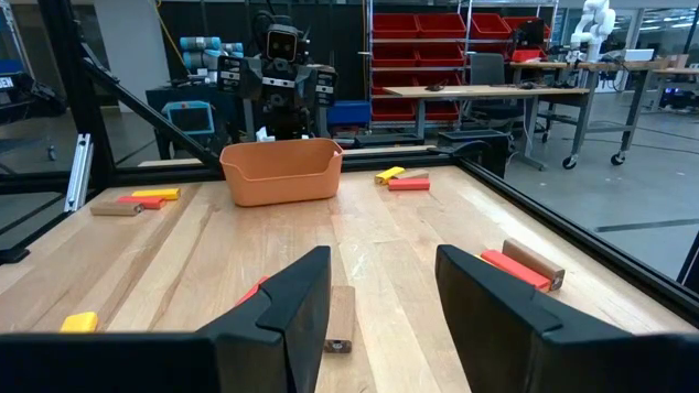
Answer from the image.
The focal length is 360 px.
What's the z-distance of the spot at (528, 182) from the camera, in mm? 3038 millimeters.
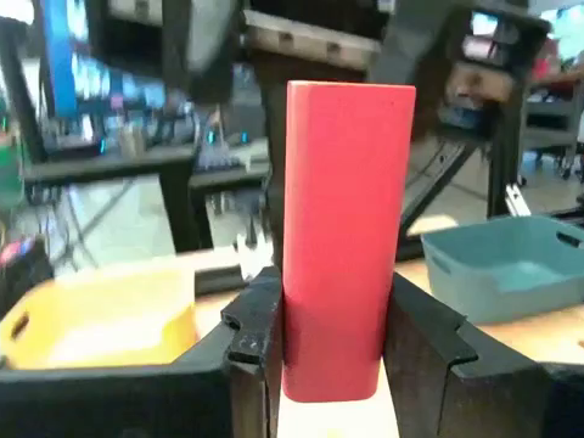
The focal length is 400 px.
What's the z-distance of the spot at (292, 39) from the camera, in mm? 158 millimeters.
